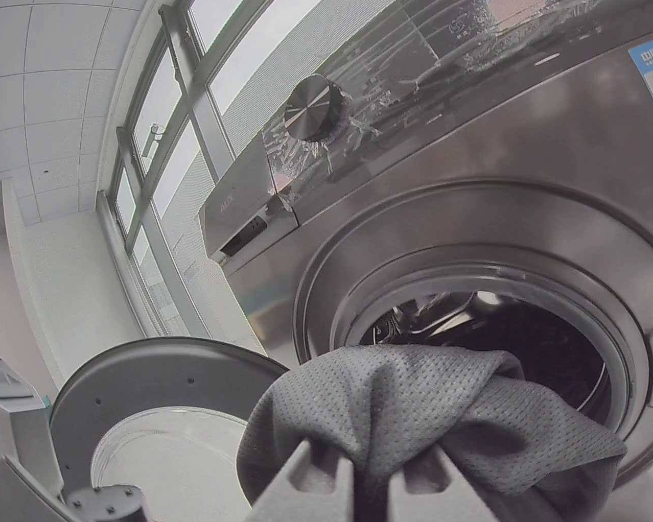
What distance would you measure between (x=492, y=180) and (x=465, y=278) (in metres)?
0.079

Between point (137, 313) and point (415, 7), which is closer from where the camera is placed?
point (415, 7)

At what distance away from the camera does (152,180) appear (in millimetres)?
2237

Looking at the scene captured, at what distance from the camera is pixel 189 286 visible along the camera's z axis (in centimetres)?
239.8

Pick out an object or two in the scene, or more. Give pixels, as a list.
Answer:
- cloth (425, 413)

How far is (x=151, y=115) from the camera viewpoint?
6.441 feet

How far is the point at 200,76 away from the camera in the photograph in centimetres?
142.4

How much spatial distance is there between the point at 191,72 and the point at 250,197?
181.5cm

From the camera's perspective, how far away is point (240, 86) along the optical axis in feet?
4.275

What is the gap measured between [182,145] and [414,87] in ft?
6.944

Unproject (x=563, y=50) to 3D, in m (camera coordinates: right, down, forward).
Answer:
(0.140, -0.130, 0.093)

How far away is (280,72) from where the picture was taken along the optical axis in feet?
3.662

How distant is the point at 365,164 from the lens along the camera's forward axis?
0.206 m

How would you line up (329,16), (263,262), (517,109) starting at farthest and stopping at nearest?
(329,16), (263,262), (517,109)

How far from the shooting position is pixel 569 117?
0.108m

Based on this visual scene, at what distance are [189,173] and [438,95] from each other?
204.7 centimetres

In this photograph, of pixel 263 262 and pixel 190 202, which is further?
pixel 190 202

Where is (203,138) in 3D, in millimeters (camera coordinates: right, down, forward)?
(-720, -691, 1388)
